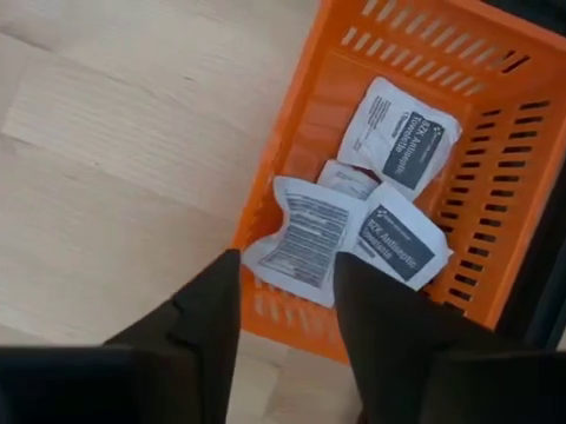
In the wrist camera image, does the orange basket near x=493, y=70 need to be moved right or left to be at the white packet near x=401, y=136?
left
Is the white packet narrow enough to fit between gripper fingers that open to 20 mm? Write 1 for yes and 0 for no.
0
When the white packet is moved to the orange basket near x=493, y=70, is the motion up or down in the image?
up
